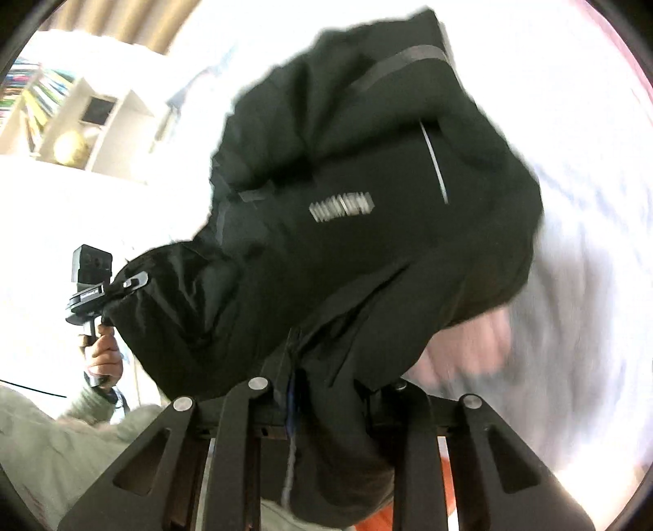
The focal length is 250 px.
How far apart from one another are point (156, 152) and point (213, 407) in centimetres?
153.5

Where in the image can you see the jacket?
(367, 212)

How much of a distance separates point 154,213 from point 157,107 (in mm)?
784

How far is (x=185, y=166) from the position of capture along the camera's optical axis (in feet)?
2.295

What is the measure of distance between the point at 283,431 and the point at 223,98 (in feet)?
2.812

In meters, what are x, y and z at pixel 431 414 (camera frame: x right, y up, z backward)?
(0.031, -0.042, -0.061)

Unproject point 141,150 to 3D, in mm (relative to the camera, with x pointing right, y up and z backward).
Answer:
(-1108, 724, -1088)

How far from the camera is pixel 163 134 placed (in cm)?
103.5

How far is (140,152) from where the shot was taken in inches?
42.69

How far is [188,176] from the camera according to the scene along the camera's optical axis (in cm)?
64.7

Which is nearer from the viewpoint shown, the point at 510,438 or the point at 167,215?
the point at 510,438

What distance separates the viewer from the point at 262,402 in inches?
2.87

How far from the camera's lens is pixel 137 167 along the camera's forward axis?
1077mm

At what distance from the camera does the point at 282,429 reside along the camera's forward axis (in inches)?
2.49

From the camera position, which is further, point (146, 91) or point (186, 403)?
point (146, 91)

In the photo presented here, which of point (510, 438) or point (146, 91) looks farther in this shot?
point (146, 91)

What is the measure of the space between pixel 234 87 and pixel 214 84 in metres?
0.354

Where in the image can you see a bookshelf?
[53,106]

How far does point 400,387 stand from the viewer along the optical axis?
76 mm
